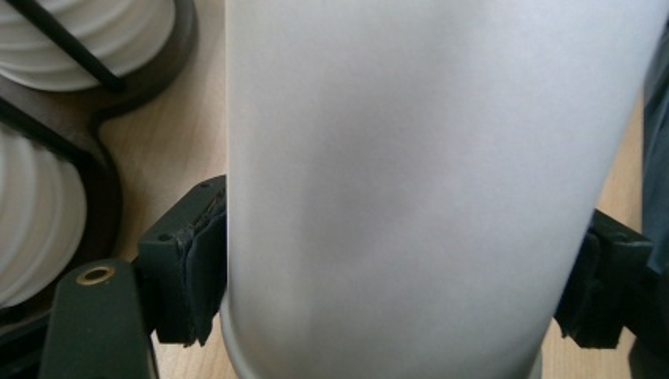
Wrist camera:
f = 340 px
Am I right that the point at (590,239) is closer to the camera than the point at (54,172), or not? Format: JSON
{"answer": true}
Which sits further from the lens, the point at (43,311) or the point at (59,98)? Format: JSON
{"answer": "point at (59,98)"}
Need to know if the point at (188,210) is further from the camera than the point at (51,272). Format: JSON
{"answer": false}
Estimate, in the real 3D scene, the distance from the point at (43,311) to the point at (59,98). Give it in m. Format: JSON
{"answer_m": 0.090}
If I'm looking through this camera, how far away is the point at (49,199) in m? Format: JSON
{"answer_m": 0.120}
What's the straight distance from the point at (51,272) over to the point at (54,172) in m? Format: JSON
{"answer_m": 0.038}
